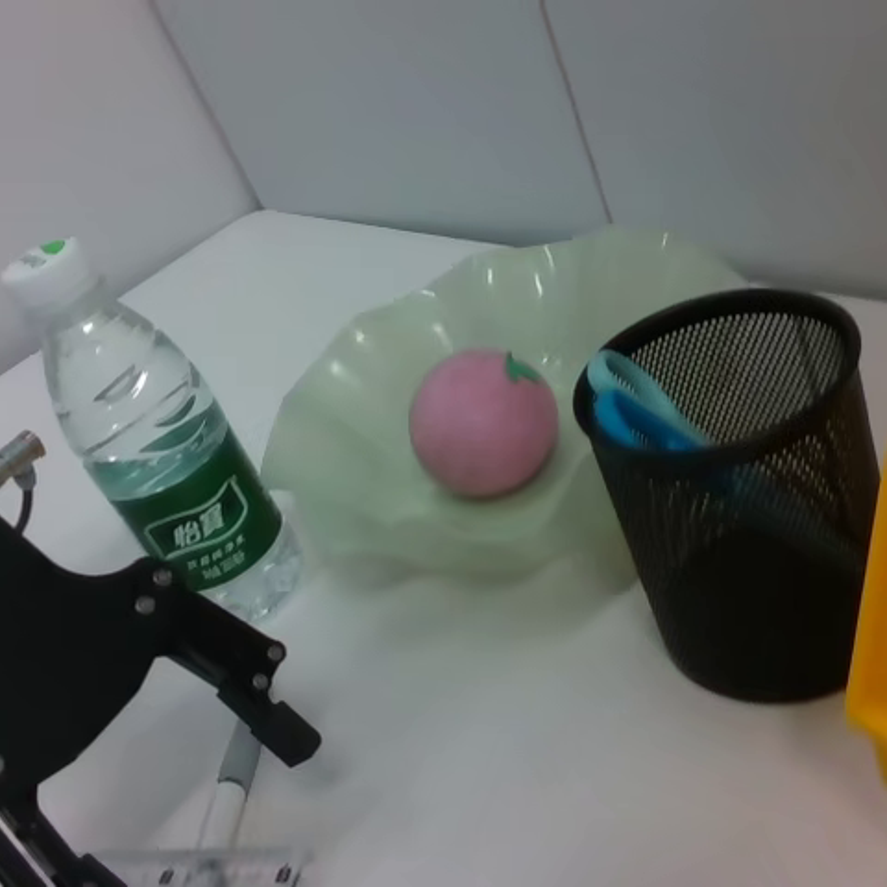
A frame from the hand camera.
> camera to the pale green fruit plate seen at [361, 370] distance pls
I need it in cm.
Around 54.1 centimeters.
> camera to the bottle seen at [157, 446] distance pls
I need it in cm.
Around 43.6 centimeters.
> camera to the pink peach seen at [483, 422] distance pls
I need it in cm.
Around 46.1 centimeters.
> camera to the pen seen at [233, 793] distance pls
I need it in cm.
Around 39.8 centimeters.
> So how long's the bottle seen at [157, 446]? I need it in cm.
Around 17.9 centimeters long.
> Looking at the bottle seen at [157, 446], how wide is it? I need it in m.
About 0.059 meters.
